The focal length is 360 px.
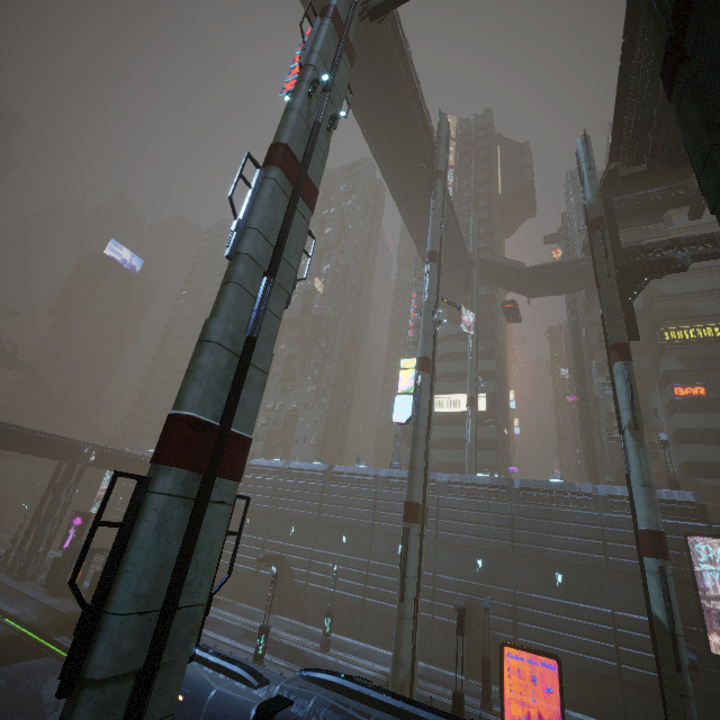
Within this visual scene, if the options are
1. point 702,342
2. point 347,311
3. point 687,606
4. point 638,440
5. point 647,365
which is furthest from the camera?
point 347,311

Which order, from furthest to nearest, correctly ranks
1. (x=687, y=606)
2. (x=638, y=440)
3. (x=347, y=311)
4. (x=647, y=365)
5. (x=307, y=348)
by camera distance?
(x=347, y=311) → (x=307, y=348) → (x=647, y=365) → (x=687, y=606) → (x=638, y=440)

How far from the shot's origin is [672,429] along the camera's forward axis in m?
35.7

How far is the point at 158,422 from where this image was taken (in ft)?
253

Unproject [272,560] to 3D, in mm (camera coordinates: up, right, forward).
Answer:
(-18878, -8197, 33844)

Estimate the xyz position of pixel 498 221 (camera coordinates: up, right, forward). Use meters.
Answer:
(25.42, 25.42, 65.88)

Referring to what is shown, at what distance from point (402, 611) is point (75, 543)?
30318mm

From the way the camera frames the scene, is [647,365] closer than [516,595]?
No

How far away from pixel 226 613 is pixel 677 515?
36069mm

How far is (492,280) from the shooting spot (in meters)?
48.8

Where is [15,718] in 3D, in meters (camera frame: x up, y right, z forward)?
(-15.60, -15.01, 15.67)

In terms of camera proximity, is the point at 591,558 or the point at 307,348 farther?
the point at 307,348

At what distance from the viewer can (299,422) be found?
6022 cm

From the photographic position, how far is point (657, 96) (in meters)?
17.2

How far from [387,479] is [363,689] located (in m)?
26.7

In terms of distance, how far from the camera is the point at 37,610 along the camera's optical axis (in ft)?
87.1

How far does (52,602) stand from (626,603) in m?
41.2

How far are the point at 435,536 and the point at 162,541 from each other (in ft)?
92.0

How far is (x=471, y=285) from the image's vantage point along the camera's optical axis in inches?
1681

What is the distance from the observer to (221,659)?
10.5 m

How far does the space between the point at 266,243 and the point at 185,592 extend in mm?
8644

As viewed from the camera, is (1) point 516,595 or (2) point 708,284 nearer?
(1) point 516,595

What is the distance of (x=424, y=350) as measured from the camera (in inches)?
939
